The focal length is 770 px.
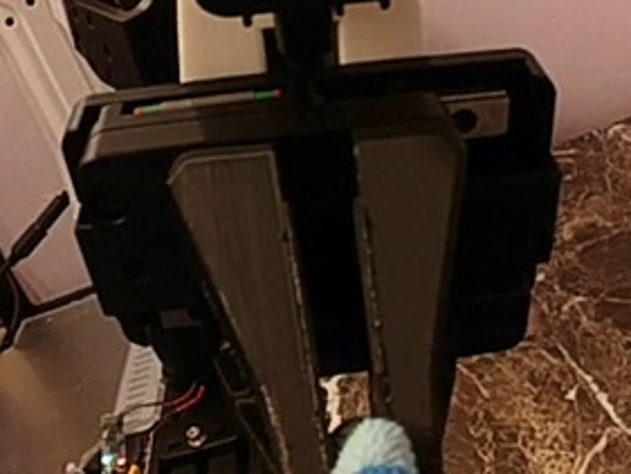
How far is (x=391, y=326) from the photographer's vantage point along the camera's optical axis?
11.5 cm

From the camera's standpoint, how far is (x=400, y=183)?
0.129m

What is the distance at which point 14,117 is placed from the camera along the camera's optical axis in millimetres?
708

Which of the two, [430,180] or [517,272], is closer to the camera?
[430,180]

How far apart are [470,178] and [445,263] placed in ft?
0.127

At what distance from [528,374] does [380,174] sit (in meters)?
0.364

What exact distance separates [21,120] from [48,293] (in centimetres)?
19.3

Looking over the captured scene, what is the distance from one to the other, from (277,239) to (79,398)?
0.552 meters

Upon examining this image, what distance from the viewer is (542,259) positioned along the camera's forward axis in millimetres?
165

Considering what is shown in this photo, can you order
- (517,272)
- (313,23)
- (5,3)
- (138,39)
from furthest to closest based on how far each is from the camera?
(5,3)
(138,39)
(517,272)
(313,23)

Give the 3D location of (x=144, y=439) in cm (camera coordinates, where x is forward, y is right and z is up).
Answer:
(54.5, -12.6, -14.9)

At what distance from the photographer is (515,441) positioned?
41.8 centimetres

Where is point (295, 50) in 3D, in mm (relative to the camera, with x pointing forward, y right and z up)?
(146, -4, 36)

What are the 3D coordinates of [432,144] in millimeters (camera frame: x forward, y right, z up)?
(133, 20, 16)

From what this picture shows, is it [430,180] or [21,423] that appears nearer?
[430,180]

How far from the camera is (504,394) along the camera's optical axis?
0.453m

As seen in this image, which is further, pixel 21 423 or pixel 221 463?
pixel 21 423

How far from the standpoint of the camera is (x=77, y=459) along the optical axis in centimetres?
55.2

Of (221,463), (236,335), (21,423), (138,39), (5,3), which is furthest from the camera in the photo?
(21,423)

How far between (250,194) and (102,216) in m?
0.038

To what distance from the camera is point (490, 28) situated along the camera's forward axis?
664 millimetres

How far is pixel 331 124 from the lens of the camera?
137 millimetres

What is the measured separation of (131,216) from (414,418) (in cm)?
7.1
